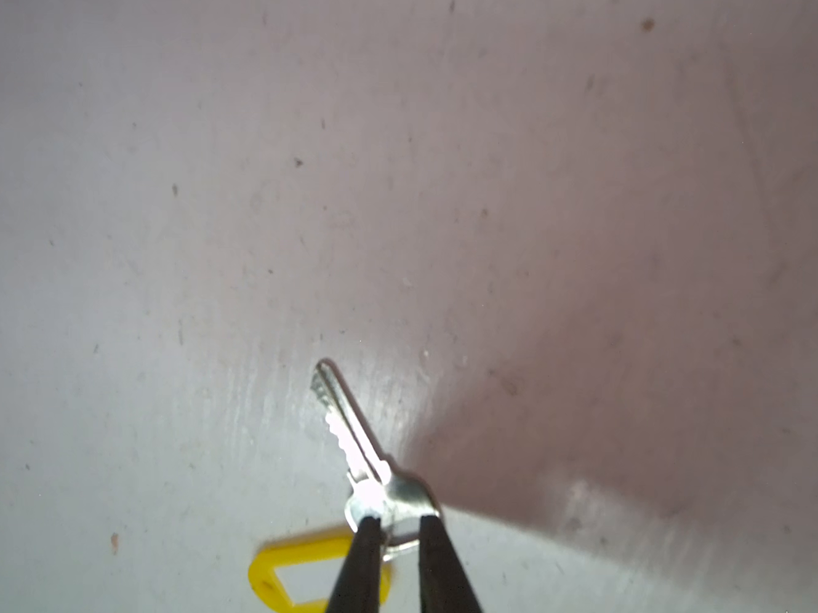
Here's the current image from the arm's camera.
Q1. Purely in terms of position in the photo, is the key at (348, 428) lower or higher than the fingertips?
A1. higher

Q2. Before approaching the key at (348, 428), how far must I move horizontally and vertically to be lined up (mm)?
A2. 11 left / 11 up

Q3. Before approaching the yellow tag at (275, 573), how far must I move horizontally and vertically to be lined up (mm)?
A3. 36 left / 42 down

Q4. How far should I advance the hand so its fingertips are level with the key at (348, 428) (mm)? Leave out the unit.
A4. 21

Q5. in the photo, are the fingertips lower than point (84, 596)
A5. no

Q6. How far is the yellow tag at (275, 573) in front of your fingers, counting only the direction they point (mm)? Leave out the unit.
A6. 19

